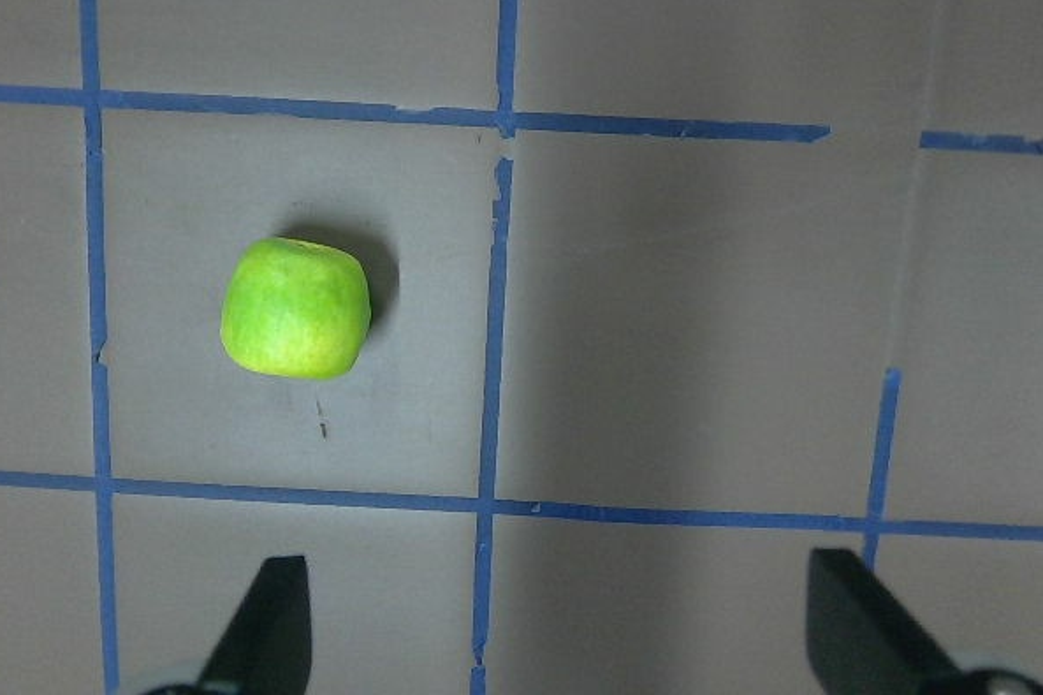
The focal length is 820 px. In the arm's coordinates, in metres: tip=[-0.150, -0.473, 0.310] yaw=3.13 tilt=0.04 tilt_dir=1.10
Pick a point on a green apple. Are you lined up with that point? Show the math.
Green apple: at (296, 317)
Spot straight below the gripper: (524, 290)
Gap right in the image: about -0.118 m
Gap up in the image: about 0.000 m
Image right, in the arm's axes = (cos(yaw), sin(yaw)) = (cos(3.13), sin(3.13)) = (-1.000, 0.012)
Image up, in the arm's axes = (-sin(yaw), cos(yaw)) = (-0.012, -1.000)
Move = gap right * image right + gap up * image up = -0.118 * (-1.000, 0.012) + 0.000 * (-0.012, -1.000) = (0.118, -0.001) m
Target = tip + move = (-0.150, -0.473) + (0.118, -0.001) = (-0.032, -0.474) m
Length of the move = sqrt(0.118^2 + (-0.001)^2) = 0.118 m
Lined up (within 0.02 m)? 0.118 >= 0.02, so no
